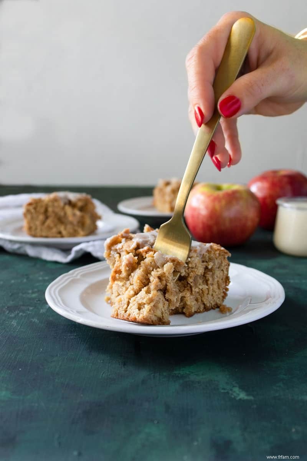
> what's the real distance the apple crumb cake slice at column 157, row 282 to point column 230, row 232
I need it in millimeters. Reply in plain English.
From the apple crumb cake slice at column 157, row 282 to point column 230, row 232 it is 267 millimetres.
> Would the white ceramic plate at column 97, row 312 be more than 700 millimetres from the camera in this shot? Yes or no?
No
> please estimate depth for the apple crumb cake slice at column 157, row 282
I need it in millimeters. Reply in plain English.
Measured from the camera, the apple crumb cake slice at column 157, row 282 is 498 millimetres away.
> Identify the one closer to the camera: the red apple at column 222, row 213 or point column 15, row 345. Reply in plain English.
Of point column 15, row 345 and the red apple at column 222, row 213, the one nearer the lens is point column 15, row 345.
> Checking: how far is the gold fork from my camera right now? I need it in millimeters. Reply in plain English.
The depth of the gold fork is 548 millimetres.
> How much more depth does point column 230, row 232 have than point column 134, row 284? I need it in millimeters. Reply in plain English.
Point column 230, row 232 is farther from the camera than point column 134, row 284 by 245 millimetres.
